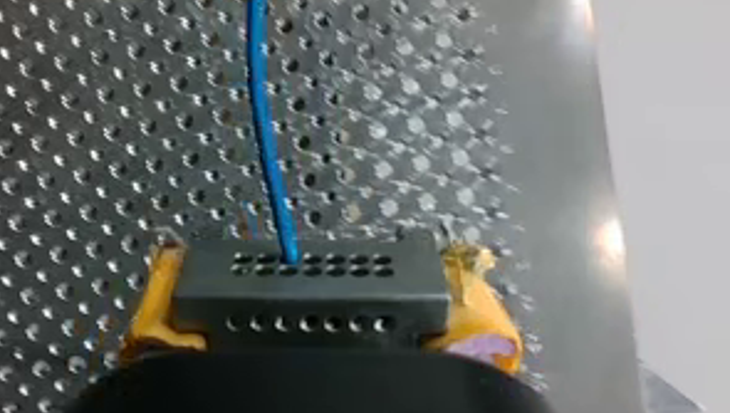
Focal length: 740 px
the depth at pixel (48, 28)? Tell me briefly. Close to 0.398 m.
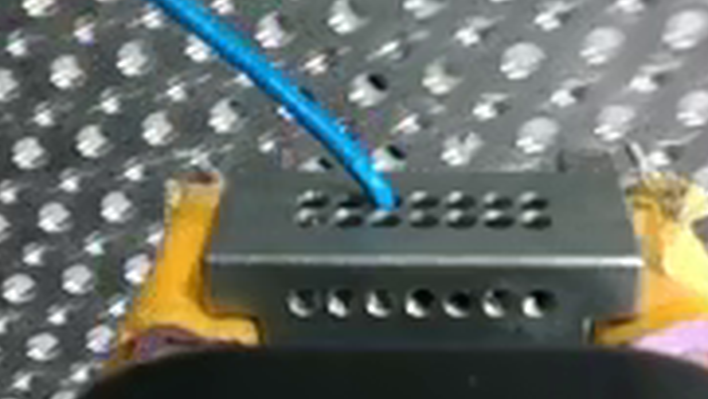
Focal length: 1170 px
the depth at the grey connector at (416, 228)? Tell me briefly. Close to 0.116 m.
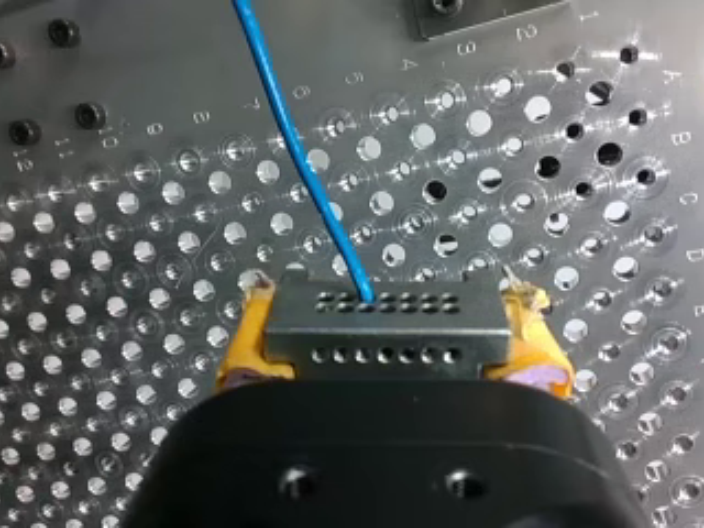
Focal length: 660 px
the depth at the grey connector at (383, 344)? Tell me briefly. Close to 0.110 m.
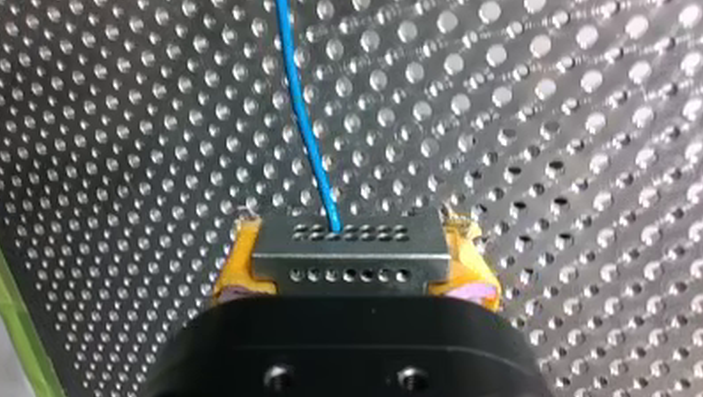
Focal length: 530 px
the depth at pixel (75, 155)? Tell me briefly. Close to 0.376 m.
